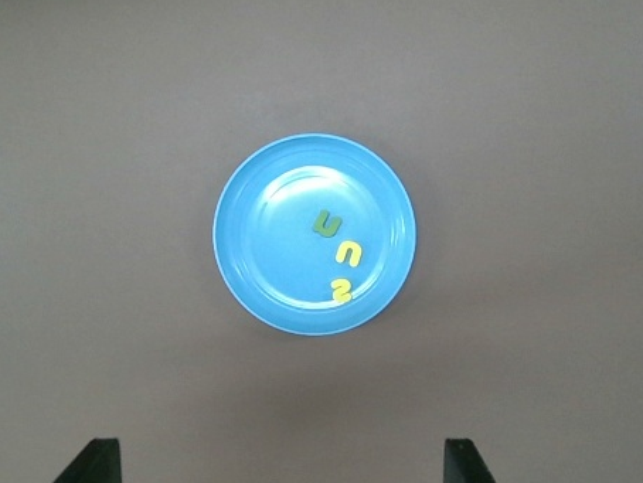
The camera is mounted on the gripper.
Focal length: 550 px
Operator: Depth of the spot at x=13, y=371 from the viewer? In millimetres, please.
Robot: 574 mm.
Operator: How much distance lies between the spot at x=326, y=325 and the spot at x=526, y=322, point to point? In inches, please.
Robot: 8.2 in.
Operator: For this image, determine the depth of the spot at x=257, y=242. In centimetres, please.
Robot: 55.6 cm.
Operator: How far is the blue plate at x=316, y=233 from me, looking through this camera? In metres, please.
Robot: 0.555 m.
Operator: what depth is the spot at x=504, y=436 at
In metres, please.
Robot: 0.574 m.
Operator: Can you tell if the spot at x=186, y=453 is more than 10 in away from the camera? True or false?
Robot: True.
